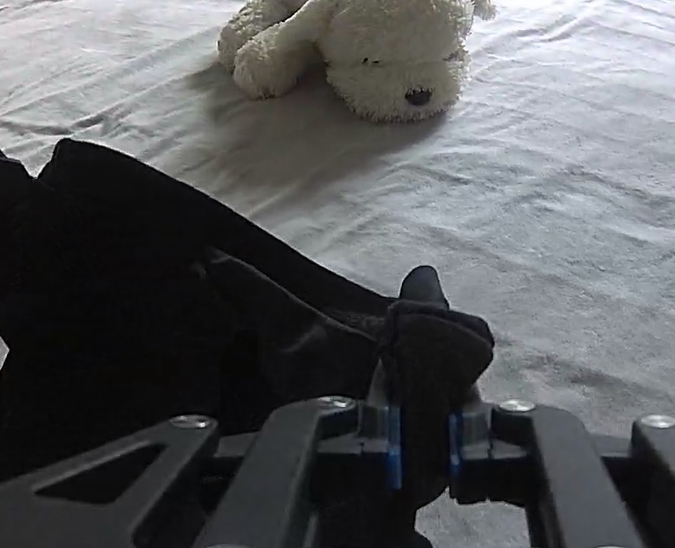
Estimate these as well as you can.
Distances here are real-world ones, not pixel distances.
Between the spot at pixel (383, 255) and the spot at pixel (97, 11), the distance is 28 inches.
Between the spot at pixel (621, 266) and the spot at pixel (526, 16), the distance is 19 inches.
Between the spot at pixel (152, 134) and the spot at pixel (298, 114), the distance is 5 inches.
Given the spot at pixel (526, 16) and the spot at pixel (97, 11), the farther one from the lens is the spot at pixel (97, 11).
